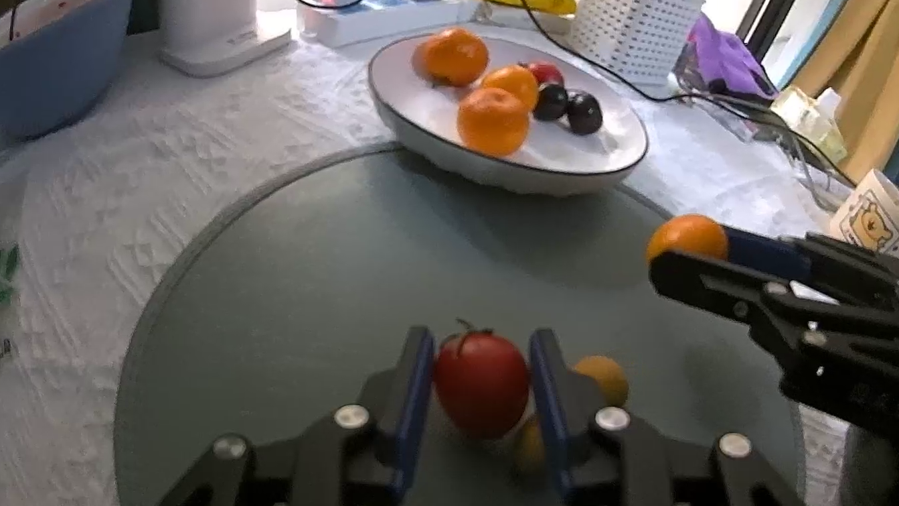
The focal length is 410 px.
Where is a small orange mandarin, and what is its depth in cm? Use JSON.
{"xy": [494, 119], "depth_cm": 19.9}
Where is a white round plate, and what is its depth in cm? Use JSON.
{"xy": [438, 143], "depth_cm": 18.1}
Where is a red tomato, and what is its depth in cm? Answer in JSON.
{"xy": [479, 373], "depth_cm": 11.1}
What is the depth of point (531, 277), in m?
0.18
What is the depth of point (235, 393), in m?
0.11
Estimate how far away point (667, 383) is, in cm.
16.0
